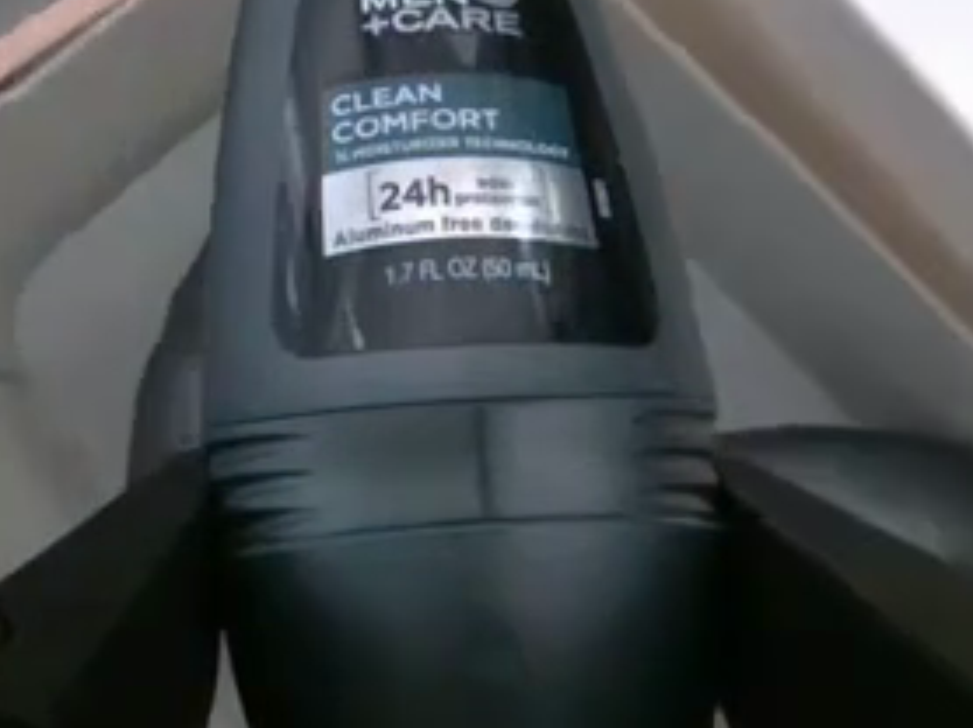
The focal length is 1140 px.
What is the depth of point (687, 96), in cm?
18.8
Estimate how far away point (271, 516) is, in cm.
9.0
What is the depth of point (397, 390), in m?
0.088
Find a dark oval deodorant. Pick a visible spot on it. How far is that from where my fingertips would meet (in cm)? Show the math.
Where the fingertips would meet: pixel (464, 516), depth: about 11.0 cm
Dark oval deodorant: pixel (456, 376), depth: about 8.8 cm
Forward = object depth - fingertip depth = 8.8 - 11.0 = -2.2 cm
Right of the fingertips: about -0.3 cm
Down from the fingertips: about -1.5 cm
Straight-line distance = sqrt(forward^2 + right^2 + down^2) = sqrt((-2.2)^2 + (-0.3)^2 + (-1.5)^2) = 2.7 cm
